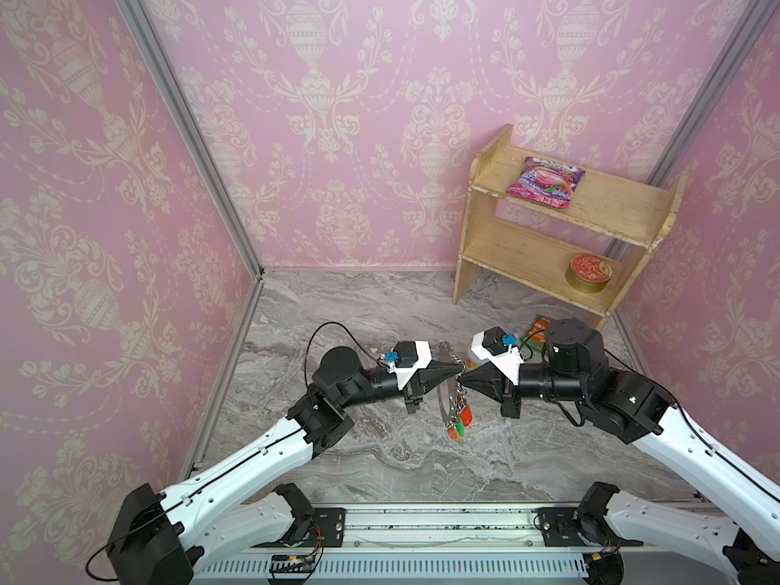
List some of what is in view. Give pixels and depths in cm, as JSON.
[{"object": "wooden two-tier shelf", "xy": [590, 282], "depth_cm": 86.3}, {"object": "red round tin", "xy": [587, 274], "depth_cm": 87.3}]
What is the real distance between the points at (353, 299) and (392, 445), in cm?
48.1
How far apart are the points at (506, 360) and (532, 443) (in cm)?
39.8
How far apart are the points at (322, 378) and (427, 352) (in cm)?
15.1
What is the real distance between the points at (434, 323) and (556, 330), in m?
0.602
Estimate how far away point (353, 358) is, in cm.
52.2
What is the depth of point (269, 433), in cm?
51.3
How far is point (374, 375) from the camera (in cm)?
57.8
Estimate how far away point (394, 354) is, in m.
0.511
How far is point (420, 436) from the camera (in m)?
0.872
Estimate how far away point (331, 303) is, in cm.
114.2
